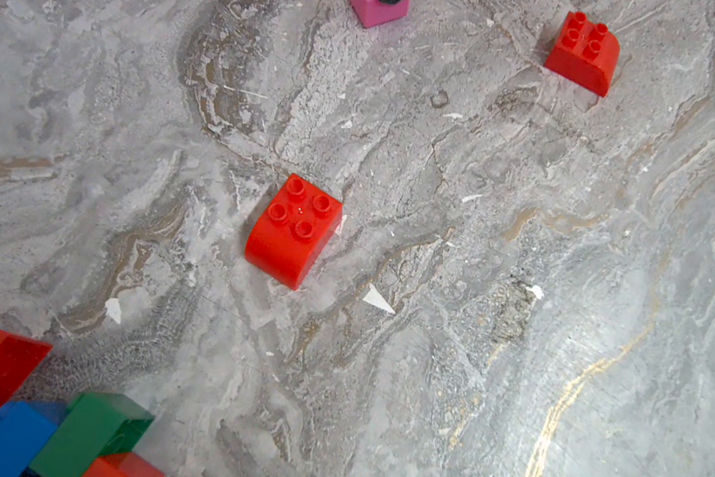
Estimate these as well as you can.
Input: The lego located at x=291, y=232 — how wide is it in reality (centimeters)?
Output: Approximately 3.3 cm.
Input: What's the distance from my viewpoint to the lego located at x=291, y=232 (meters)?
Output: Approximately 0.219 m.
